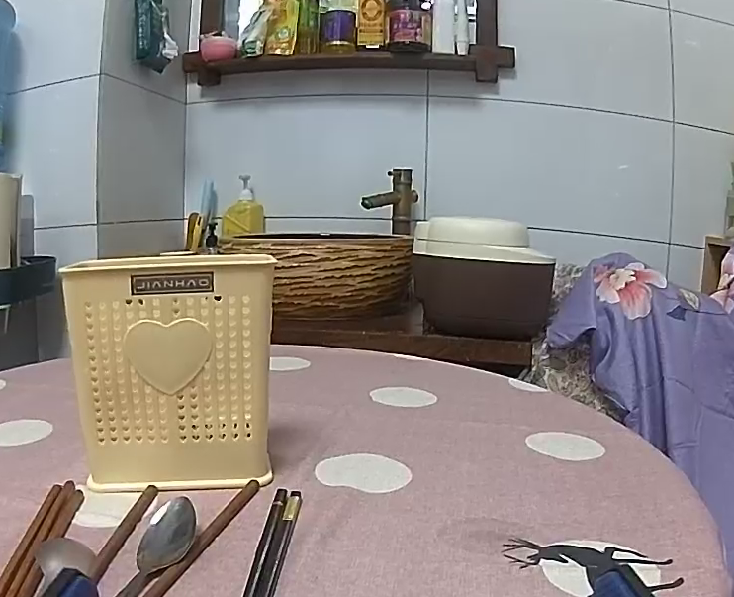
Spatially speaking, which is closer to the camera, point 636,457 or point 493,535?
point 493,535

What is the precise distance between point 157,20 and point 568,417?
3.677 feet

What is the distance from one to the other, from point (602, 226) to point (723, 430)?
62.3 cm

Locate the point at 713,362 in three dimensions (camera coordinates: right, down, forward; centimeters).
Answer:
(57.1, 8.5, 88.4)

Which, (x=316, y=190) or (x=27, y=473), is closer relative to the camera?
(x=27, y=473)

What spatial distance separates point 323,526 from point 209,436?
0.104 meters

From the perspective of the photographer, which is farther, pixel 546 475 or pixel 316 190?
pixel 316 190

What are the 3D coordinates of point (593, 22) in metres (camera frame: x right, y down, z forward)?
(0.538, -0.683, 1.294)

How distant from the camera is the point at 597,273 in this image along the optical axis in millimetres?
978

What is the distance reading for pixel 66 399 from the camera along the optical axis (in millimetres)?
584

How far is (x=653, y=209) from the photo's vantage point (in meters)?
1.335

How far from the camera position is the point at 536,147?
135.5 cm

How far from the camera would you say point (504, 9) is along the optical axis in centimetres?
131.9

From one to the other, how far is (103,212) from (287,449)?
2.738ft

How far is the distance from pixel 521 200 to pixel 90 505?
1210mm

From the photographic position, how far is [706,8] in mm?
1241

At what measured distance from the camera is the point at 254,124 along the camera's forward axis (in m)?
1.428

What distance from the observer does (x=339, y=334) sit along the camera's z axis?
980 millimetres

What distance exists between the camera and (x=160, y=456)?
1.268 ft

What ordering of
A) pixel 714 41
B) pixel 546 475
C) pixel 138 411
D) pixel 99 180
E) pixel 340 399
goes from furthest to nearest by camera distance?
1. pixel 714 41
2. pixel 99 180
3. pixel 340 399
4. pixel 546 475
5. pixel 138 411

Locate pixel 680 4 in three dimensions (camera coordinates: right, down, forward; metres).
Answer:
(0.771, -0.765, 1.252)

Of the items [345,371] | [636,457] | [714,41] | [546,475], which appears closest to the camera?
[546,475]

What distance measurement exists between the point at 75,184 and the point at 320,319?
553 millimetres
